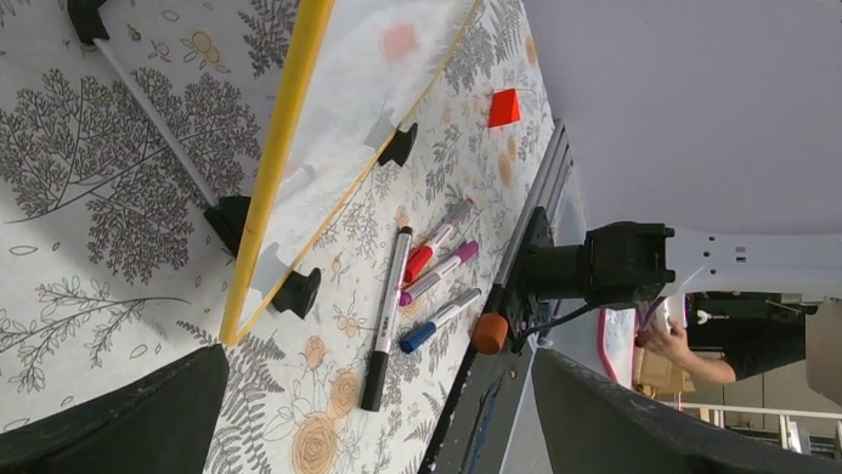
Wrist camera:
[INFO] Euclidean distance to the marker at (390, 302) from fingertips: 22.6 cm
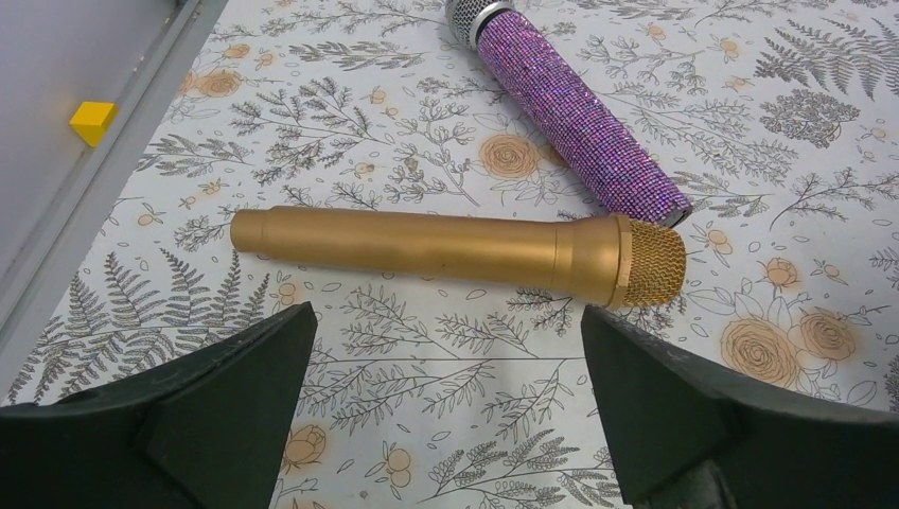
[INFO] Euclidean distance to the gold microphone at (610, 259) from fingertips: 10.1 cm
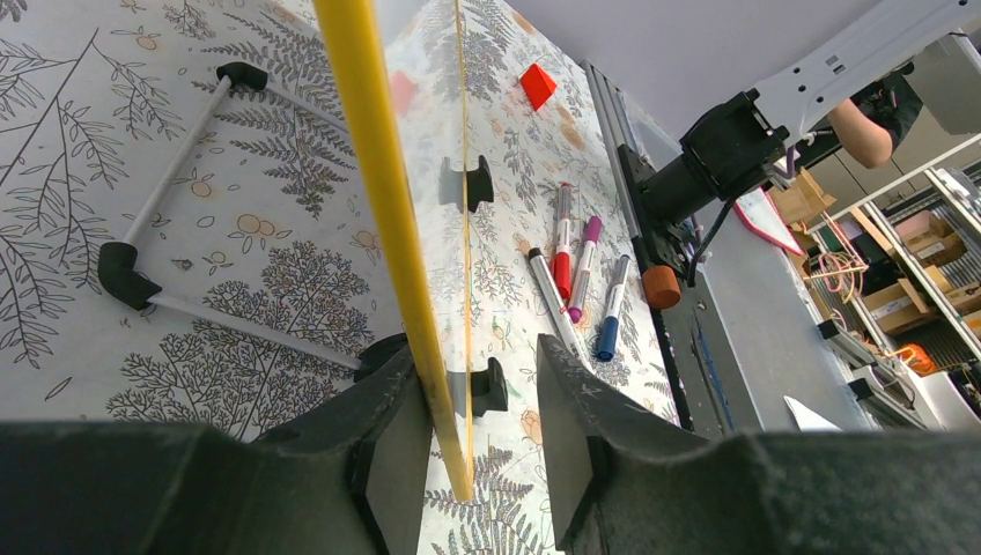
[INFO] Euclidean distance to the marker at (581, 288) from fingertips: 22.8 cm
